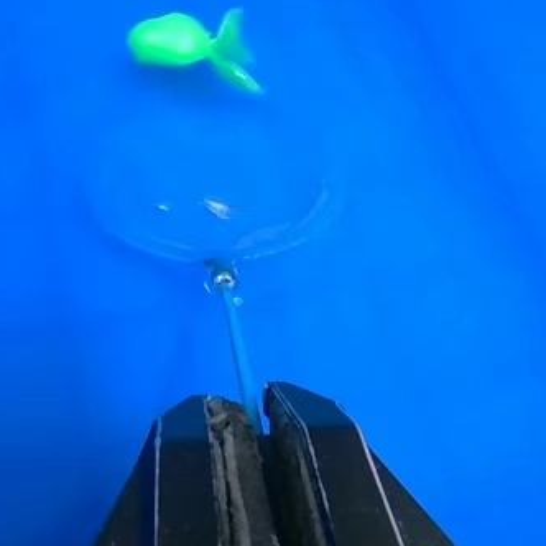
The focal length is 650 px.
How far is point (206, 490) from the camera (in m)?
0.067
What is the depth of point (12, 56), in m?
0.177
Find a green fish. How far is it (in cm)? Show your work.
Location: (168, 41)
Opposite edges: (138, 59), (248, 50)
Apparent span = sqrt((248 - 138)**2 + (59 - 50)**2) = 110 px
Physical span ~ 3.2 cm
Distance = focal length * physical span / apparent span = 650 * 3.2 / 110 = 18.9 cm
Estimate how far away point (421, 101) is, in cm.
19.3
